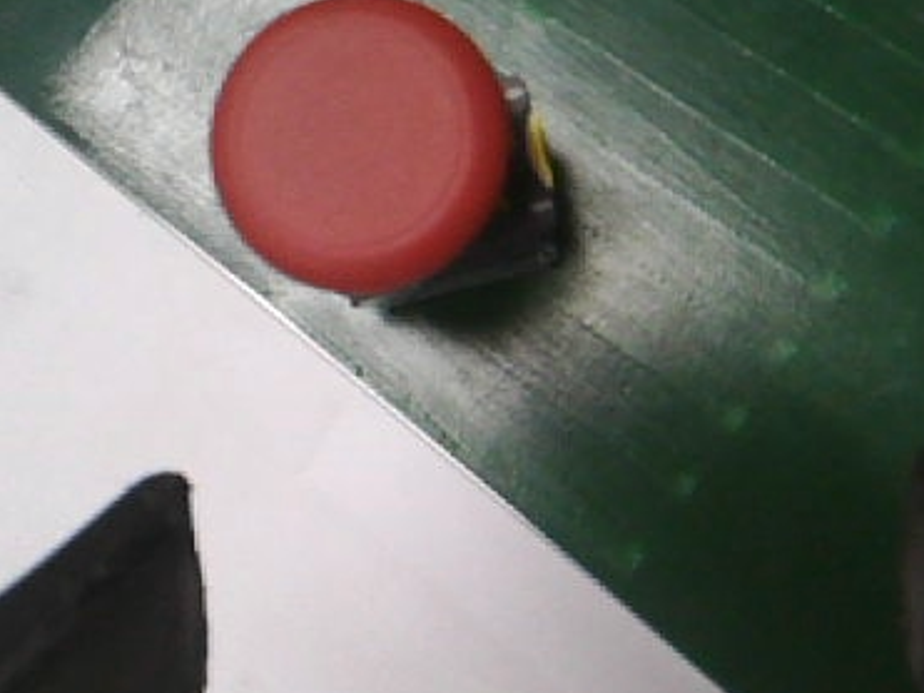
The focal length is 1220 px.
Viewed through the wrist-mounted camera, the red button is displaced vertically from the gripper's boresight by 33 mm up.
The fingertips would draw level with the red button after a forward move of 39 mm.
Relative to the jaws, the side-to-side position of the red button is 24 mm left.
